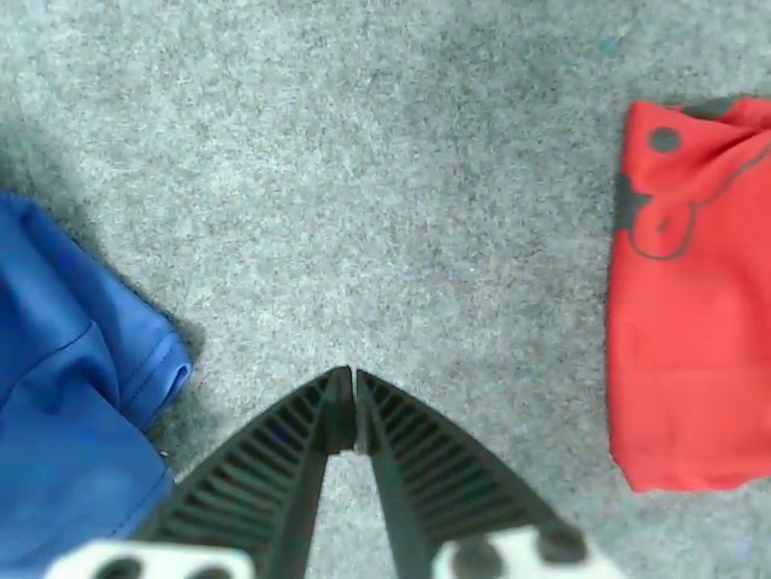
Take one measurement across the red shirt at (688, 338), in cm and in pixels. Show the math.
Physical span: about 15.5 cm
Endpoints: (688, 106), (688, 491)
Span in the image = 491 - 106 = 385 px
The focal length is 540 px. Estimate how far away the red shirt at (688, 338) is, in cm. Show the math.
Distance = focal length * physical span / span in the image = 540 * 15.5 / 385 = 21.7 cm
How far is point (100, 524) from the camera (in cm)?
18.6
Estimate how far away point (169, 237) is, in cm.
22.1
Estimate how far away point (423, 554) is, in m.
0.080
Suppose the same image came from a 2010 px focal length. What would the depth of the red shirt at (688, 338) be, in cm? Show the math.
Distance = focal length * physical span / span in the image = 2010 * 15.5 / 385 = 80.9 cm
